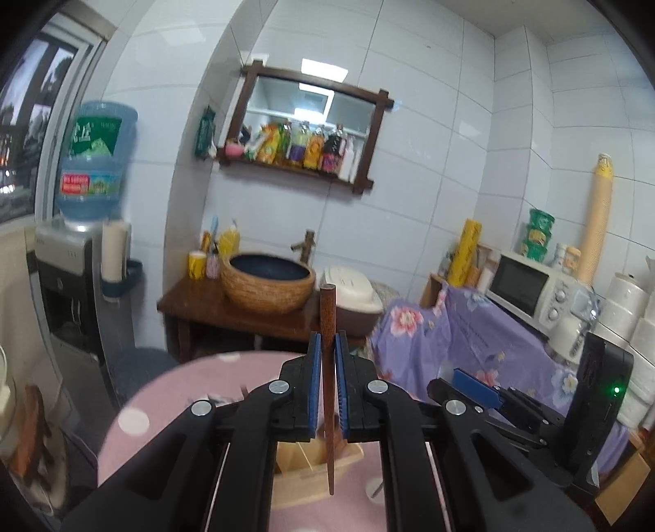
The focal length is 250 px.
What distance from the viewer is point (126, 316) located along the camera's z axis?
756mm

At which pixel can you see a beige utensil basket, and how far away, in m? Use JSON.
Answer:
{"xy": [315, 458], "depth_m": 0.320}

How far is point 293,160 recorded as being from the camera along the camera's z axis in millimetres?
1030

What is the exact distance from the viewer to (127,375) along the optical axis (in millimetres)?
644

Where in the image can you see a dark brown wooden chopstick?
(328, 319)

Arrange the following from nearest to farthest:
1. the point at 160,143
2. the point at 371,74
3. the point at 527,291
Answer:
the point at 160,143 < the point at 527,291 < the point at 371,74

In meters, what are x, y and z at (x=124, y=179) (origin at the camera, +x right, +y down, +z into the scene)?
(-0.745, -0.346, 0.641)

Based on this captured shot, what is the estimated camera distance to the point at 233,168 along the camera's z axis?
1.074 meters

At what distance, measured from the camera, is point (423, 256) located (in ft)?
4.488

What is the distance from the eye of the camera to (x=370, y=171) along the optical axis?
1.176 m

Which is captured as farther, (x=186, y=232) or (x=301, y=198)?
(x=301, y=198)

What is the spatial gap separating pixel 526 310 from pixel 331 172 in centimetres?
103.3

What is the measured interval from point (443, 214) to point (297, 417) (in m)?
1.458

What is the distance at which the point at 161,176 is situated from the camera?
2.227 feet

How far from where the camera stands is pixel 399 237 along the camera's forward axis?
1.312 m

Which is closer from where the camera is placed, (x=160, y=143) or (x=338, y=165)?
(x=160, y=143)

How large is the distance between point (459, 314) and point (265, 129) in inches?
49.34

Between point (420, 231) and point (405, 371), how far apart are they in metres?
0.781

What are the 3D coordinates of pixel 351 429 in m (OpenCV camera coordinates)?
(0.007, 0.044, 0.062)
